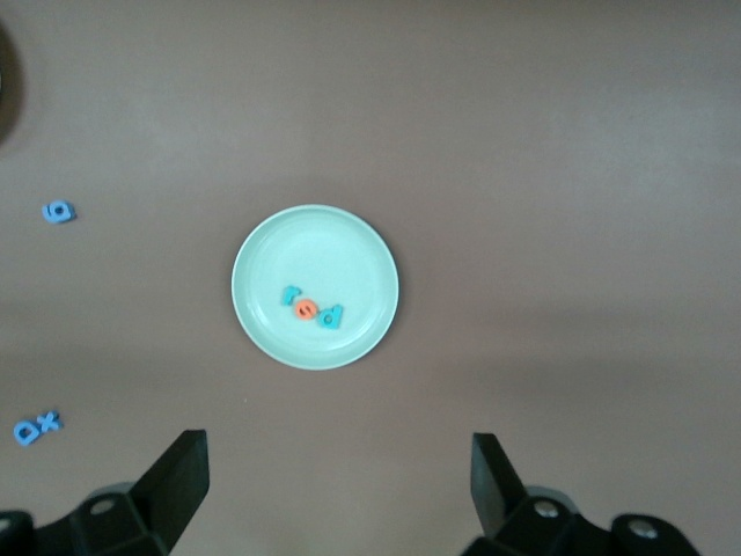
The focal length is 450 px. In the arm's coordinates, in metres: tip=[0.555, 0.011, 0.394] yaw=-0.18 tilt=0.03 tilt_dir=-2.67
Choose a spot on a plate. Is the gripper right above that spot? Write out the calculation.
Plate: at (317, 251)
Spot straight below the gripper: (370, 285)
Error right in the picture: about -0.063 m
Error up in the picture: about 0.041 m
Picture right, in the arm's axes = (cos(yaw), sin(yaw)) = (cos(-0.18), sin(-0.18)) = (0.984, -0.179)
Picture up, in the arm's axes = (-sin(yaw), cos(yaw)) = (0.179, 0.984)
Move = error right * picture right + error up * picture up = -0.063 * (0.984, -0.179) + 0.041 * (0.179, 0.984) = (-0.055, 0.052) m
Target = tip + move = (0.555, 0.011) + (-0.055, 0.052) = (0.500, 0.063) m
Length of the move = sqrt((-0.055)^2 + 0.052^2) = 0.076 m
Lined up (within 0.02 m)? 0.076 >= 0.02, so no
